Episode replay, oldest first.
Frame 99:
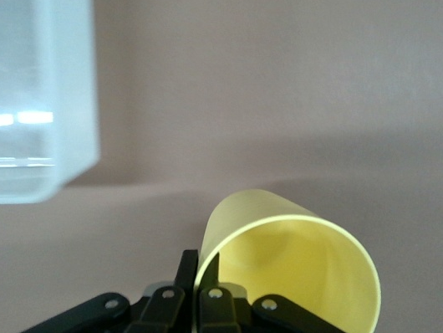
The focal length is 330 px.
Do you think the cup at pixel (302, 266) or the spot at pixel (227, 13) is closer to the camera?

the cup at pixel (302, 266)

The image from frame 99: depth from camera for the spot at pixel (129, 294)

278mm

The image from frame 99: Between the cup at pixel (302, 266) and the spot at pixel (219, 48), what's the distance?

177mm

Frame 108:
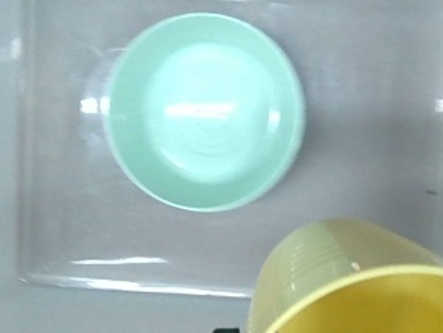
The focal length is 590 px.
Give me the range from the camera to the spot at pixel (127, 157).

408mm

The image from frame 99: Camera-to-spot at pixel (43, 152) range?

263mm

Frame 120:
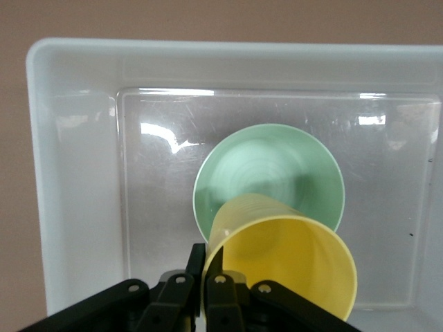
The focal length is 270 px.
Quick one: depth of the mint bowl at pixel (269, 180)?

256mm

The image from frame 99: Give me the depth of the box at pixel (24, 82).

256mm

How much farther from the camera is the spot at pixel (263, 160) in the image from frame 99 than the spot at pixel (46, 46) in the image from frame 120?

130mm

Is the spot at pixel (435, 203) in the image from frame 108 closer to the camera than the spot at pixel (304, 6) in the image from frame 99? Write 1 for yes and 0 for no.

0

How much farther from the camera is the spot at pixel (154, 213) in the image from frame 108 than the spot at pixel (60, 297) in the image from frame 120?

250mm

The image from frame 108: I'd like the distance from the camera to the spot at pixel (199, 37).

400mm

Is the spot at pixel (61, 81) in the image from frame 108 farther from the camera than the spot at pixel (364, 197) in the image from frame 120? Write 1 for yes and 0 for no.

1

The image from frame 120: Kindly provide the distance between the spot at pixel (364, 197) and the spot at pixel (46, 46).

277mm

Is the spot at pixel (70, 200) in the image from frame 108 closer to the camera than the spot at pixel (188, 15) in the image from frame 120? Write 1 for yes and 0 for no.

0

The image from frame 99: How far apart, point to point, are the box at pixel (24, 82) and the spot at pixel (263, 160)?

204mm

